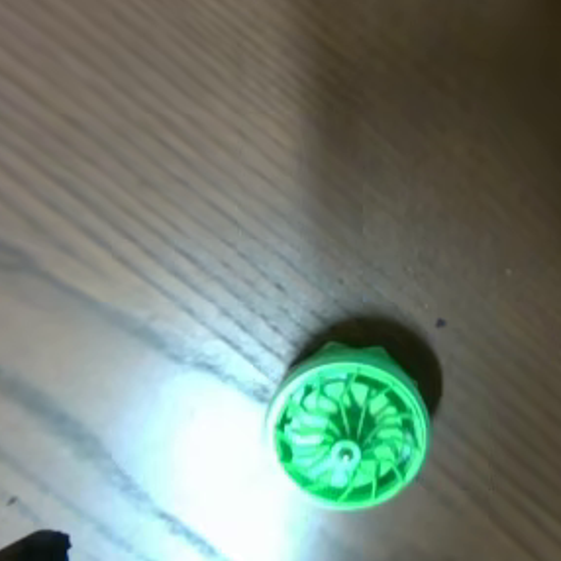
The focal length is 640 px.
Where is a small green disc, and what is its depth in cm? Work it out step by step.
Location: (348, 412)
Endpoints: (295, 370), (403, 486)
Size in pixels = √((403 - 295)² + (486 - 370)²) = 158 px
Real size ≈ 5.1 cm
Depth = focal length · real size / size in pixels = 640 · 5.1 / 158 = 20.7 cm
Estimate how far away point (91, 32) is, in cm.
19.0
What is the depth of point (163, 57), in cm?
19.3
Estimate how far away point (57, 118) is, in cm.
19.7
